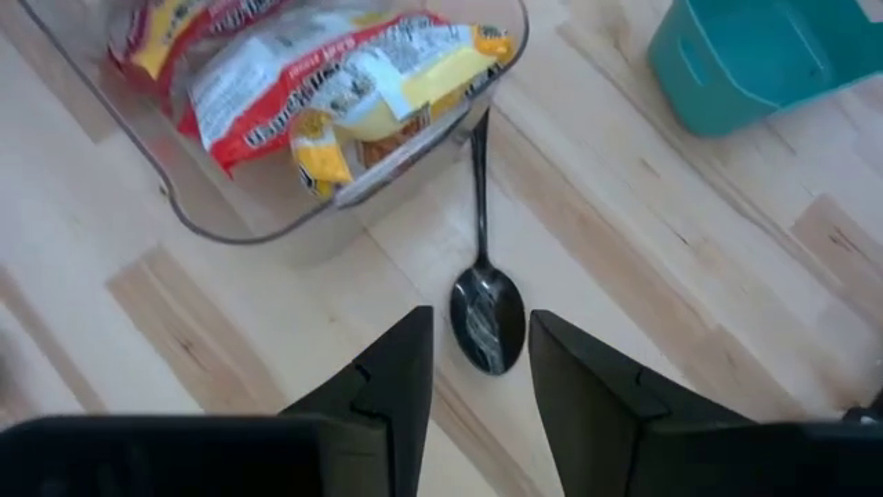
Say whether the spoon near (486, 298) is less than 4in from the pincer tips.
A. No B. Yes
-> A
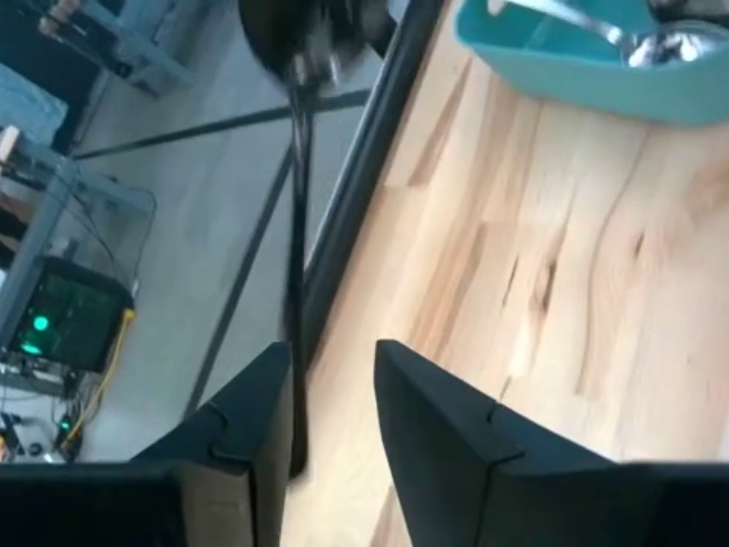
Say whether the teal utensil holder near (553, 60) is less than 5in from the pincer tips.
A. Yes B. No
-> B
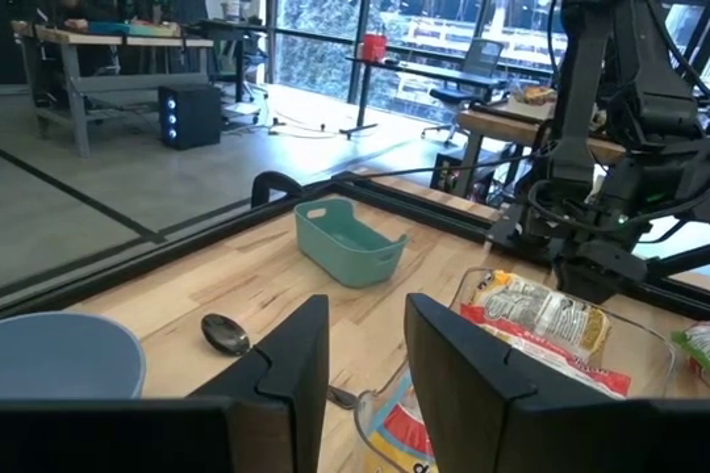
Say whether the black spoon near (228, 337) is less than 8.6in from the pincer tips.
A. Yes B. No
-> B
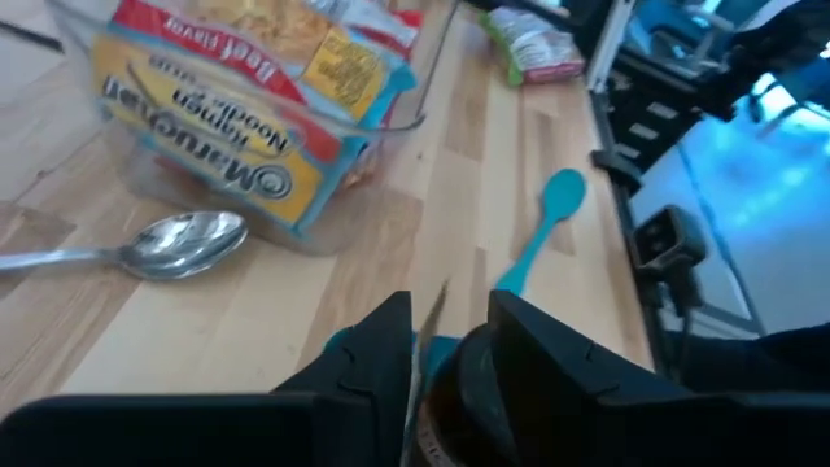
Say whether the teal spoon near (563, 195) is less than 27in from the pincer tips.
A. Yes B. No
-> A
